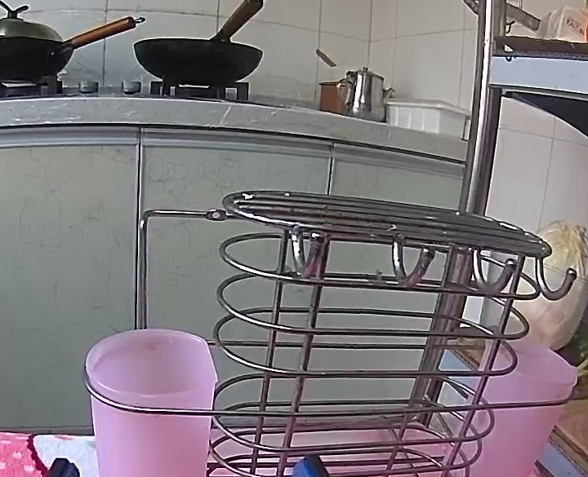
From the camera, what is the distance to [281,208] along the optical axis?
0.196m

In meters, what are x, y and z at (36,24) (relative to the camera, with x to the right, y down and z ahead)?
(-0.560, -0.534, 0.999)

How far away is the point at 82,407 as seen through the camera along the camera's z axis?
0.998 meters

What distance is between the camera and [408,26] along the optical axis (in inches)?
56.12

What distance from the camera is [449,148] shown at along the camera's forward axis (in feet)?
3.833

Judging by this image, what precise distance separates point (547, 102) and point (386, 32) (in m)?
1.061

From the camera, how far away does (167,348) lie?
231 millimetres

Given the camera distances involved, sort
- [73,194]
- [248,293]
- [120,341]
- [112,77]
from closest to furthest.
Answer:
[120,341], [73,194], [248,293], [112,77]

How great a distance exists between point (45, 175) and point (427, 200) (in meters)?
0.839

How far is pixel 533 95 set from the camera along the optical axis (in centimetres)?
58.3

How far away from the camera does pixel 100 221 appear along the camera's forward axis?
91.8cm

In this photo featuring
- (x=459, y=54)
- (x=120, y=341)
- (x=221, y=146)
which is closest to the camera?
(x=120, y=341)

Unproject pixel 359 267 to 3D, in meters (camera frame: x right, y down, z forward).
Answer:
(0.151, 0.062, 1.154)

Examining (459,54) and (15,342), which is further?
(459,54)

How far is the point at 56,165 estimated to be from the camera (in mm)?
861

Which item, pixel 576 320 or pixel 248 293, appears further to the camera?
pixel 248 293

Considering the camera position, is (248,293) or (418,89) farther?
(418,89)

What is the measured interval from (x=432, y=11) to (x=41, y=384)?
1407mm

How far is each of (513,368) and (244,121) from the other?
0.815 meters

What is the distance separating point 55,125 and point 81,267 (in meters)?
0.284

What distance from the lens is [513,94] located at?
619 millimetres

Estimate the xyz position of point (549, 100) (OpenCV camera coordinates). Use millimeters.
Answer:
(336, -191, 582)

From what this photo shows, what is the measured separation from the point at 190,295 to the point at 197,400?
33.29 inches
